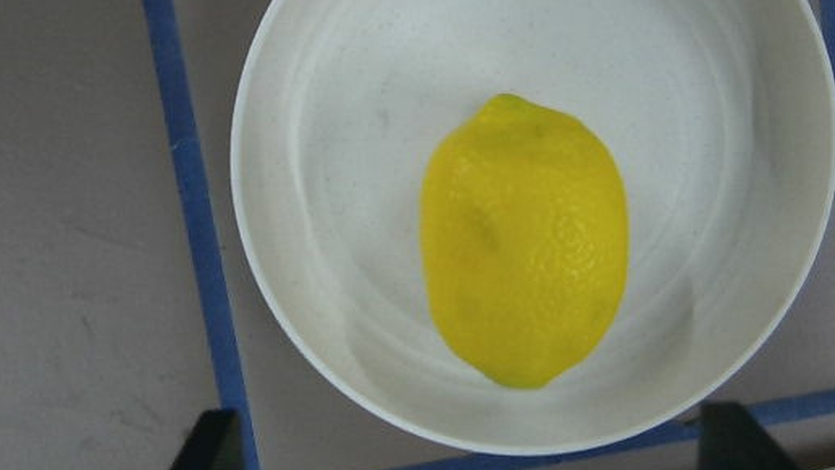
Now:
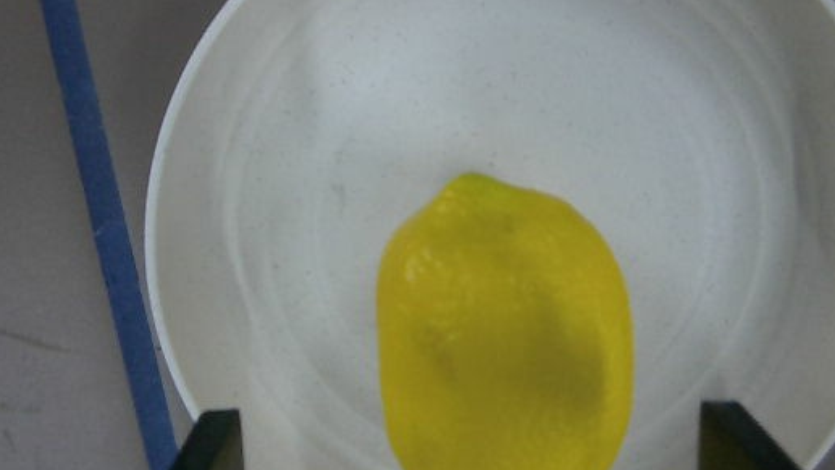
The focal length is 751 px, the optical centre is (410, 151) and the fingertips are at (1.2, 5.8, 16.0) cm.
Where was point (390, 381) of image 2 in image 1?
[440, 254]
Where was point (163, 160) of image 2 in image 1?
[249, 81]
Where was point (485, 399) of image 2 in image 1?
[519, 264]
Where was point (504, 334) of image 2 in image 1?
[536, 213]
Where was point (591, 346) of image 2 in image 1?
[602, 225]
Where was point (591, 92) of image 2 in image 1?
[593, 40]
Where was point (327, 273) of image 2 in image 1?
[370, 186]
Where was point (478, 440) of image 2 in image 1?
[512, 297]
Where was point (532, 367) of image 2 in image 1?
[557, 240]
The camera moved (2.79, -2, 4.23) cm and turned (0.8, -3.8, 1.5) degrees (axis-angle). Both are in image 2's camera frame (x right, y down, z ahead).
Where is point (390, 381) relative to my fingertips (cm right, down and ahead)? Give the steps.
Same point in image 1: (440, 254)
Lens distortion: small
Corrected for the turn = (440, 254) rotated by (-0.8, 3.8, -1.5) degrees = (493, 264)
Shift in y = 264 - 381 = -117 px
Pixels from centre = 264 - 151 = 113 px
Depth = (focal length * move down - pixels from centre * move ahead) / shift = (751 * (-2) - 113 * 4.23) / (-117) = (-1502 - 477.99) / (-117) = -1979.99 / (-117) = 16.9 cm
Right of the camera = (x - centre x) * depth / focal length = (390 - 410) * 16.9 / 751 = -0.5 cm
Down from the camera = (y - centre y) * depth / focal length = (381 - 151) * 16.9 / 751 = 5.2 cm
Offset = (right, down, depth) - fingertips = (-0.5, 5.2, 16.9) - (1.2, 5.8, 16.0) = (-1.7, -0.6, 0.9) cm
If I closed now, would that point be between the fingertips? maybe
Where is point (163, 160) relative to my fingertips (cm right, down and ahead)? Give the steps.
Same point in image 1: (249, 81)
Lens distortion: small
Corrected for the turn = (249, 81) rotated by (-0.8, 3.8, -1.5) degrees = (299, 96)
Shift in x = 299 - 163 = 136 px
Pixels from centre = 299 - 410 = -111 px
Depth = (focal length * move right - pixels from centre * move ahead) / shift = (751 * 2.79 - (-111) * 4.23) / 136 = (2095.29 - (-469.53)) / 136 = 2564.82 / 136 = 18.9 cm
Right of the camera = (x - centre x) * depth / focal length = (163 - 410) * 18.9 / 751 = -6.2 cm
Down from the camera = (y - centre y) * depth / focal length = (160 - 151) * 18.9 / 751 = 0.2 cm
Offset = (right, down, depth) - fingertips = (-6.2, 0.2, 18.9) - (1.2, 5.8, 16.0) = (-7.4, -5.6, 2.9) cm
If I closed now, would that point be between the fingertips? no
